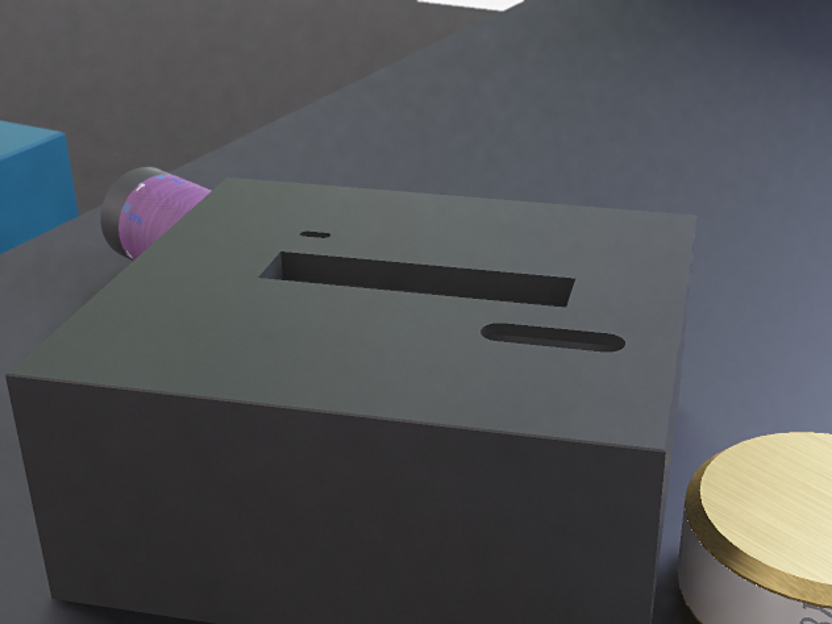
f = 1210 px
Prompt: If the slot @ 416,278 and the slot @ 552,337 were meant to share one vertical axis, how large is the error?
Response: 6 centimeters.

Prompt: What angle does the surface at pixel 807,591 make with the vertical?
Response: 45°.

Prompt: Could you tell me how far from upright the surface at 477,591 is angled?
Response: 0°.

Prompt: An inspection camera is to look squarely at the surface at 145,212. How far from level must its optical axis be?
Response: 39°.

